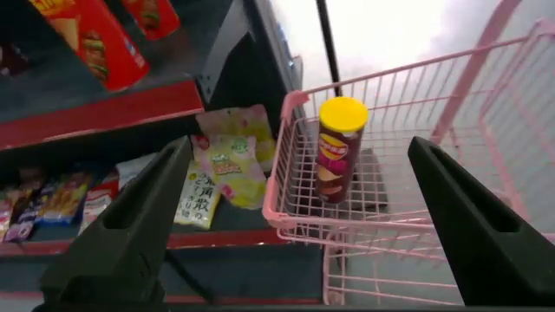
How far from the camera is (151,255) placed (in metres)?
0.084

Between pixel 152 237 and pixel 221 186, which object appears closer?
pixel 152 237

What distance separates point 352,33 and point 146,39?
184.3cm

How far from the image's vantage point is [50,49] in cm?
65.9

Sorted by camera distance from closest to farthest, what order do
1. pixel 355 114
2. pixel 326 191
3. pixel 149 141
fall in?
pixel 355 114, pixel 326 191, pixel 149 141

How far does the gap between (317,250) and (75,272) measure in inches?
38.84

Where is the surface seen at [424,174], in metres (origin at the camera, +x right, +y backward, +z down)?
(0.058, -0.111, 0.008)

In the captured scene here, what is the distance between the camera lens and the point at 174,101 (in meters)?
0.372

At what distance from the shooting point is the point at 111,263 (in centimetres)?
6.6

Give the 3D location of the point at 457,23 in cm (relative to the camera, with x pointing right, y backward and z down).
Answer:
(113.4, -177.2, -82.0)

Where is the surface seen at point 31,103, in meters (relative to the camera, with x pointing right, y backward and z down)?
(-0.399, -0.466, -0.084)

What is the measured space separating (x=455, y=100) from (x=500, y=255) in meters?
0.641

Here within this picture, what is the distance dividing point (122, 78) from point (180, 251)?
93.5 cm

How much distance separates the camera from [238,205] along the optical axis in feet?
2.341

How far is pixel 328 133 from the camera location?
40.7cm

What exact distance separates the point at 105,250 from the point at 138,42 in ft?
1.729

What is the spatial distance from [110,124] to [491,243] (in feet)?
1.473

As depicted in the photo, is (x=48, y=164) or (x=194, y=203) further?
(x=48, y=164)

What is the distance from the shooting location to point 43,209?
35.77 inches

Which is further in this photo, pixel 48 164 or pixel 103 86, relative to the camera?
pixel 48 164

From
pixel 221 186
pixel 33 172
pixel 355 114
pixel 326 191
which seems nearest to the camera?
pixel 355 114

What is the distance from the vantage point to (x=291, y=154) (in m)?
0.590

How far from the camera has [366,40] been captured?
76.73 inches
